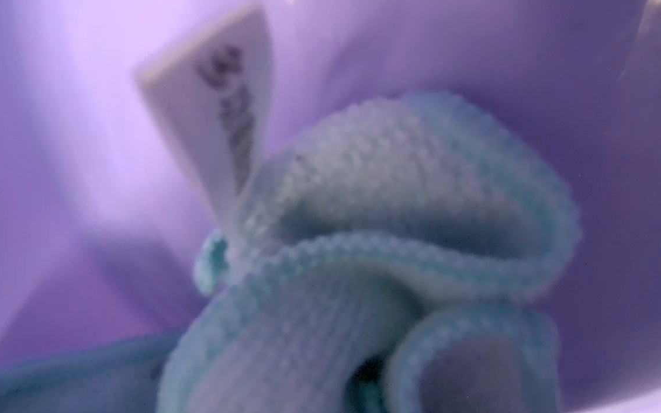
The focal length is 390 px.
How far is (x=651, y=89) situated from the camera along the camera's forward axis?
58 mm

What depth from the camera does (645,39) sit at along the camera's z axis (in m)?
0.057

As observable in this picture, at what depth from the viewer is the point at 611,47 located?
5.9 cm

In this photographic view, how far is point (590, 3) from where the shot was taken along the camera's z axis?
5.8 cm

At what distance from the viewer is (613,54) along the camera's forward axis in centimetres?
5.9
